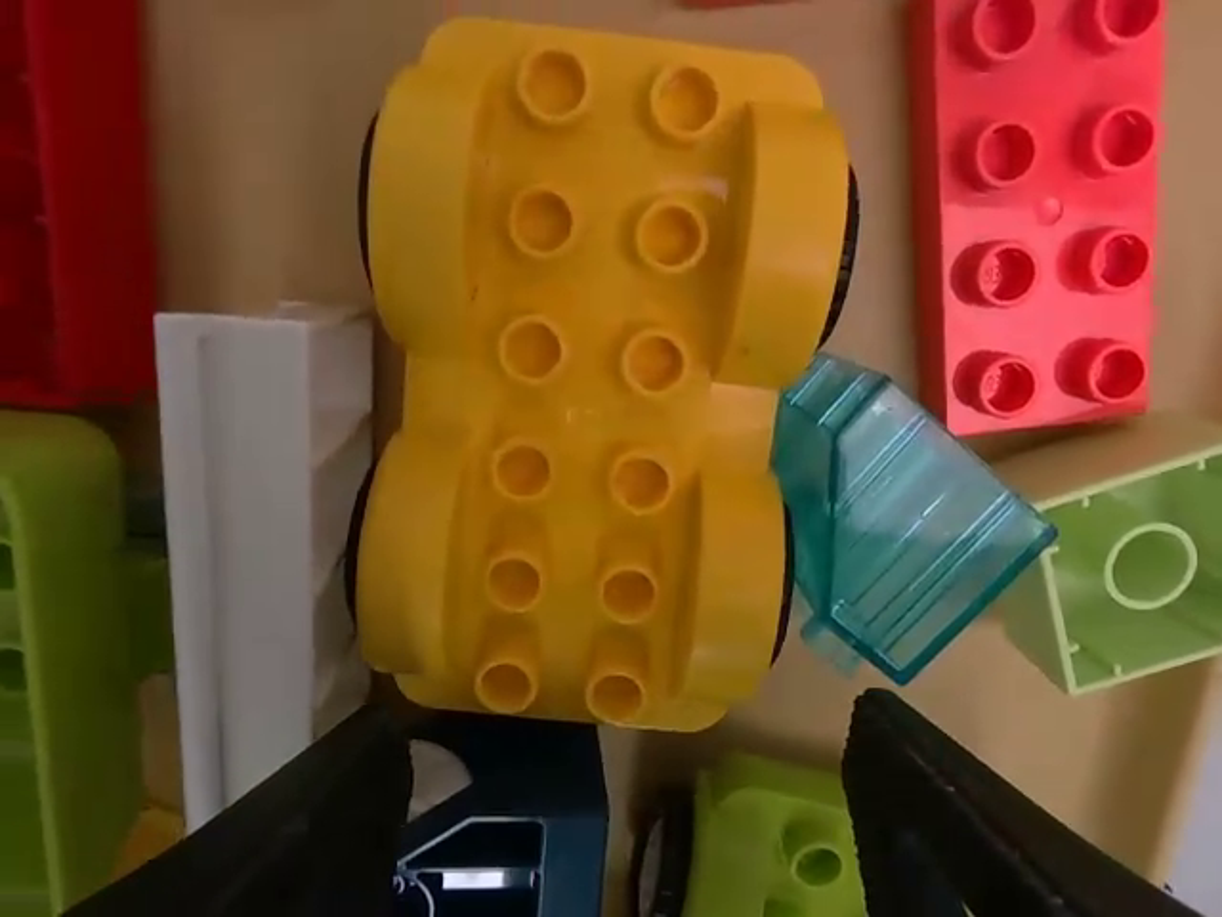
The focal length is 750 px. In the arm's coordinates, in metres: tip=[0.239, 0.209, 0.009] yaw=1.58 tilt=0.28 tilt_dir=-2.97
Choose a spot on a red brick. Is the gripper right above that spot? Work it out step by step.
Red brick: at (1041, 213)
Where the gripper would land: (635, 684)
Gap right in the picture ~ 0.060 m
Gap up in the picture ~ 0.067 m
Picture right, in the arm's axes = (cos(yaw), sin(yaw)) = (cos(1.58), sin(1.58)) = (-0.009, 1.000)
Picture up, in the arm's axes = (-sin(yaw), cos(yaw)) = (-1.000, -0.009)
Move = gap right * picture right + gap up * picture up = 0.060 * (-0.009, 1.000) + 0.067 * (-1.000, -0.009) = (-0.068, 0.059) m
New position = tip + move = (0.239, 0.209) + (-0.068, 0.059) = (0.171, 0.268) m
Distance to move = sqrt((-0.068)**2 + 0.059**2) = 0.090 m
Lined up (within 0.02 m)? 0.090 >= 0.02, so no
